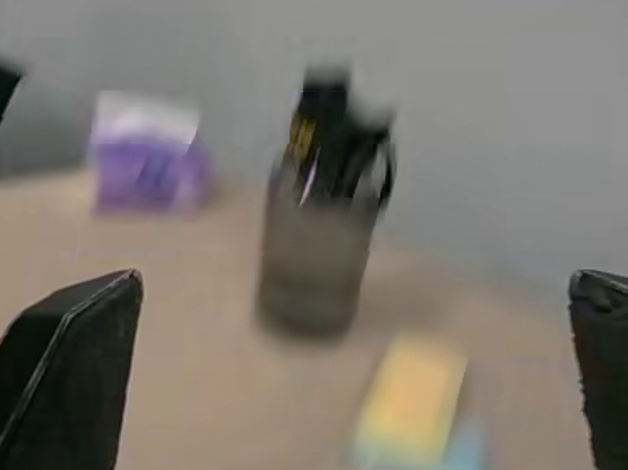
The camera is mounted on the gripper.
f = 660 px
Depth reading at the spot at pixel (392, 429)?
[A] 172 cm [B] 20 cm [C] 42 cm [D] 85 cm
[C]

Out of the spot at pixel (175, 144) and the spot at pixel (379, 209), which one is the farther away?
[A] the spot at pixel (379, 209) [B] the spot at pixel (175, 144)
[B]

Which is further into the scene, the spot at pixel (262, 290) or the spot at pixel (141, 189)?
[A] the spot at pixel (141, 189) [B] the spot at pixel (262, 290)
[A]

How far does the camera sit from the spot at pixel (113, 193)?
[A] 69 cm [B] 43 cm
[A]

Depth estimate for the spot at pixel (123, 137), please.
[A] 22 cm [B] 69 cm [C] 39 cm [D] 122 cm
[B]

